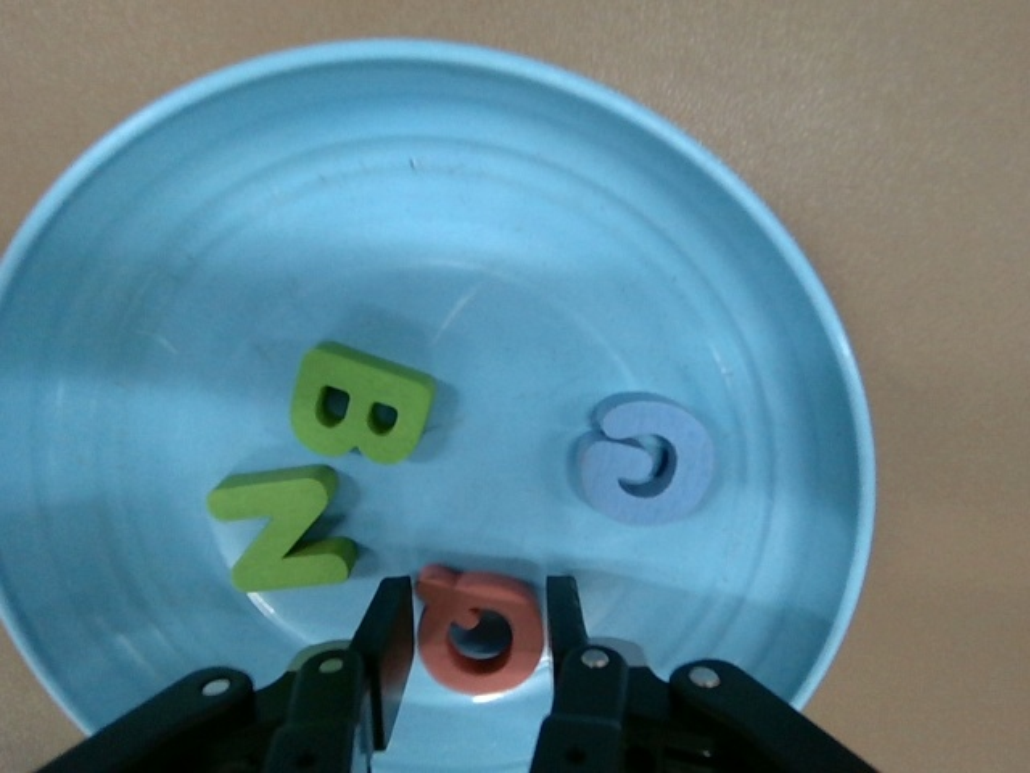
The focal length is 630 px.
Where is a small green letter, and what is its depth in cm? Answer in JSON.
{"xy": [292, 498], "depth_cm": 14.9}
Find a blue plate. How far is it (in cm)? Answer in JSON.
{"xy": [462, 213], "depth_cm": 13.6}
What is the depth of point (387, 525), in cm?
15.6
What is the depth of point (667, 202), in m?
0.127
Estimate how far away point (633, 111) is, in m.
0.110
